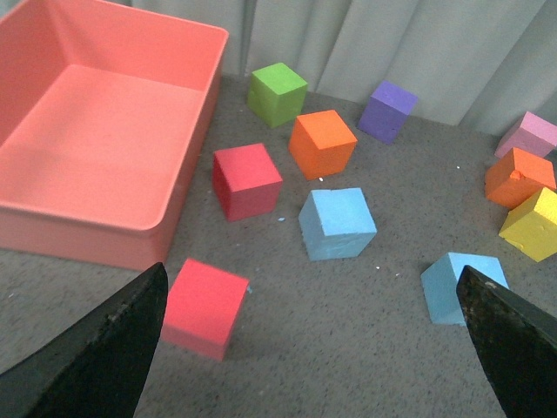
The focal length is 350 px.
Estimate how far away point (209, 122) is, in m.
0.48
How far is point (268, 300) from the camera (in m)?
0.36
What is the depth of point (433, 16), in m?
0.49
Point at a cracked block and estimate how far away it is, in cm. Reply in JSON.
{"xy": [337, 224], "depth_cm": 36.4}
